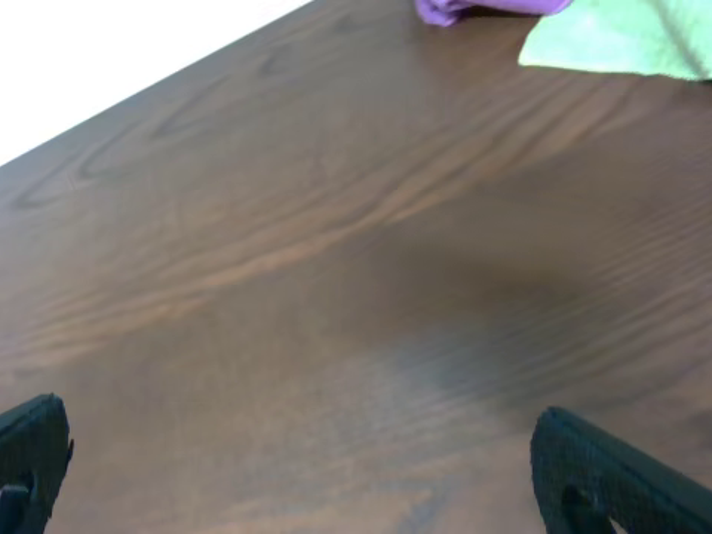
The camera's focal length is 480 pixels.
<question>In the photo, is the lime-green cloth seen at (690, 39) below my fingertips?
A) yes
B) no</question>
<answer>B</answer>
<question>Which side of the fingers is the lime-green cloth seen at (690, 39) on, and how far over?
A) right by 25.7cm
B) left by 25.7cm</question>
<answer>A</answer>
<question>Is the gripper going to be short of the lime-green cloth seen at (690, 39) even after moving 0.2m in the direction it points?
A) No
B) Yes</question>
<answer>B</answer>
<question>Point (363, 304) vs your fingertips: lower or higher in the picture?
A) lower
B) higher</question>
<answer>B</answer>
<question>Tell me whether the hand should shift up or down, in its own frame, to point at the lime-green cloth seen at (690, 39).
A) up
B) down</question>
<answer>A</answer>
